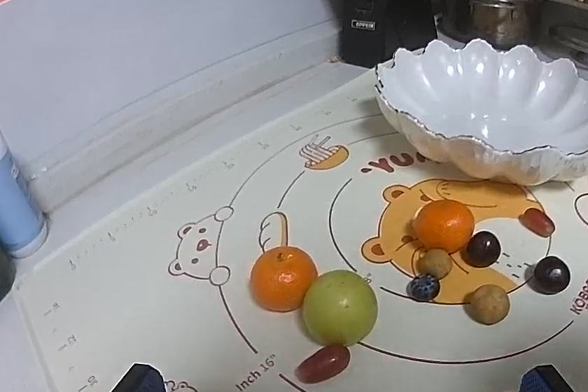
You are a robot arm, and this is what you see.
Input: Is it true that the black knife block at (395,20) is closer to the camera than the orange at (283,273)?
(a) no
(b) yes
Output: (a) no
Input: Were this image turned on its side clockwise, would the black knife block at (395,20) be shown below or above the orange at (283,273)?
(a) above
(b) below
Output: (b) below
Input: Suppose the white bowl at (505,115) gets nudged to the right in the picture; would it end up more centred?
(a) no
(b) yes
Output: (a) no
Input: Suppose the black knife block at (395,20) and the orange at (283,273) switched positions. On which side of the black knife block at (395,20) would the orange at (283,273) then be, left or right?
(a) left
(b) right
Output: (b) right
